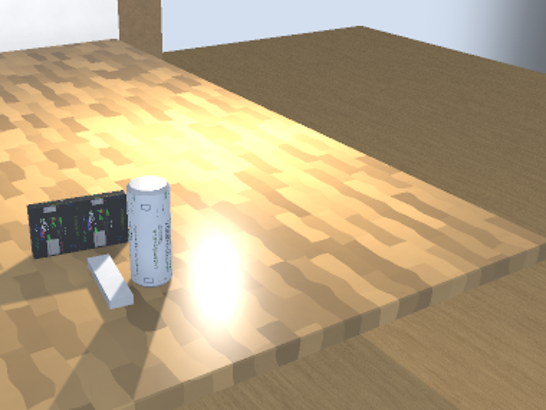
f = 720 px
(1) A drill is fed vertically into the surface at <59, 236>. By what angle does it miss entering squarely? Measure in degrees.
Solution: about 90 deg
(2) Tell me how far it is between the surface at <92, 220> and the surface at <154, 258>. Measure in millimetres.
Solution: about 139 millimeters
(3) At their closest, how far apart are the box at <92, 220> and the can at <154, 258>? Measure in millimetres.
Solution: about 78 millimeters
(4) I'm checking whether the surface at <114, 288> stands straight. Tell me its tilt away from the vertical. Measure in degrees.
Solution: about 89 deg
